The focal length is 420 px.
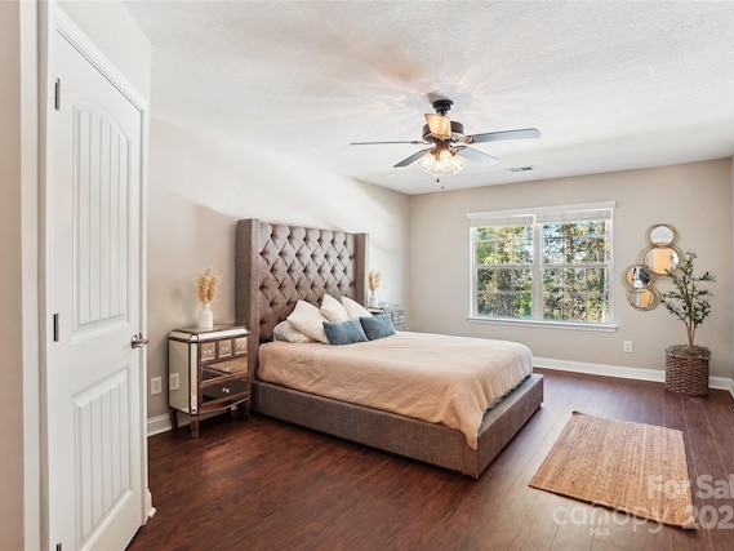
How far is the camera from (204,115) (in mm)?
3291

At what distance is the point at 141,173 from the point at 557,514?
9.14ft

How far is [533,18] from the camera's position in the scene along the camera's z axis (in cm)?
201

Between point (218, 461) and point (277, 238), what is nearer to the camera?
point (218, 461)

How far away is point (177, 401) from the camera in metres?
3.30

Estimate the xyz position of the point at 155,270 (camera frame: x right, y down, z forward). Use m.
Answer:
(-1.68, -0.04, 3.31)

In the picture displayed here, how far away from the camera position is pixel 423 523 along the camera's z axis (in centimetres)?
212

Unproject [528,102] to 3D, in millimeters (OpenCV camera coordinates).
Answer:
(1166, -1250, 3006)

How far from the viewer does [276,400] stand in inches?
140

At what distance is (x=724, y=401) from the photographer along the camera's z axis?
405 centimetres

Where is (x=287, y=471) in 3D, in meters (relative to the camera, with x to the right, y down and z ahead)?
(-0.51, 1.26, 2.68)

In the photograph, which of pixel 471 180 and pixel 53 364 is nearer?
pixel 53 364

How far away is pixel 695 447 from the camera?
3.03m

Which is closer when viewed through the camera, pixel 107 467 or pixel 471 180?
pixel 107 467

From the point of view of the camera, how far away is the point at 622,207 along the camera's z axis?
5050 millimetres

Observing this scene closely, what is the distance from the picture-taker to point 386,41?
2.22 meters

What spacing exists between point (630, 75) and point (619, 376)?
3760 millimetres

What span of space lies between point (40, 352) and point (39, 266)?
273 mm

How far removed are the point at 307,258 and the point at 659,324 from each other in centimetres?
415

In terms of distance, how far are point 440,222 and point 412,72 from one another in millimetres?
3985

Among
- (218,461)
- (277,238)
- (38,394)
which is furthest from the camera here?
(277,238)

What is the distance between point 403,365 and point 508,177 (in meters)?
3.43

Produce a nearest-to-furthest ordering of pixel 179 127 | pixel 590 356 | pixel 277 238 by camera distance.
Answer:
pixel 179 127 < pixel 277 238 < pixel 590 356
